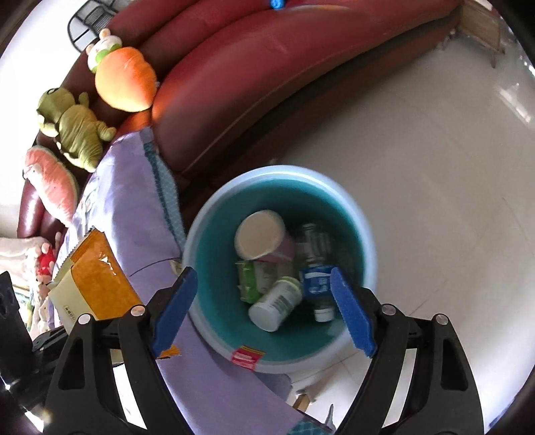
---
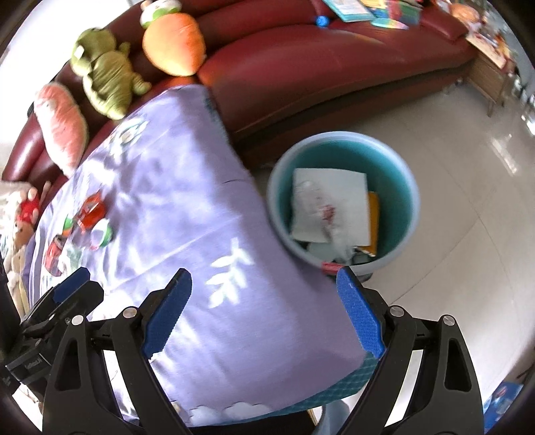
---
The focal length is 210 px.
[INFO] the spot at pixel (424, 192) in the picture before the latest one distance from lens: 19.6 inches
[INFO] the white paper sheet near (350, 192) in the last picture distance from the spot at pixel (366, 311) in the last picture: 11.3 inches
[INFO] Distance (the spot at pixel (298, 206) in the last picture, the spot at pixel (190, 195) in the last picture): 6.7 inches
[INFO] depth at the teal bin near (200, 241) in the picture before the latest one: 10.7 inches
